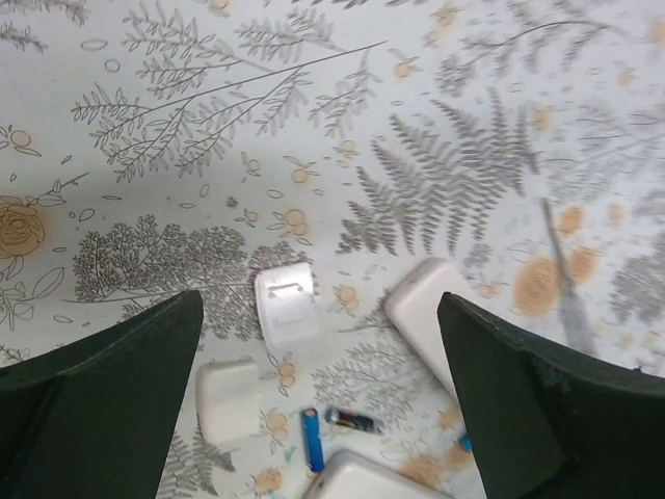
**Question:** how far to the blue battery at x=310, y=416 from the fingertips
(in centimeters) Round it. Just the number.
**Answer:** 14

